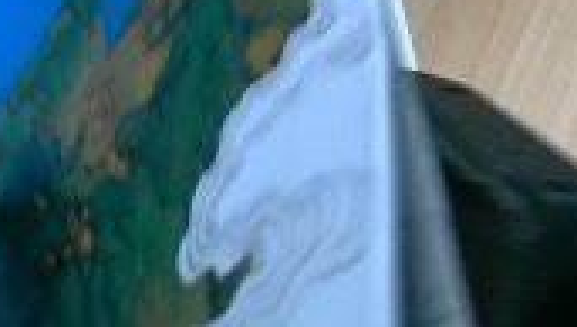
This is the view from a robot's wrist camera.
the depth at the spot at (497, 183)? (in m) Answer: 0.08 meters
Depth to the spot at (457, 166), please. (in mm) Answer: 83 millimeters
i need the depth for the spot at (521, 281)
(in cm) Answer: 8 centimeters
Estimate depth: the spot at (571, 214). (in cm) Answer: 8 centimeters
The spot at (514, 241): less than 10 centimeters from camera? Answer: yes
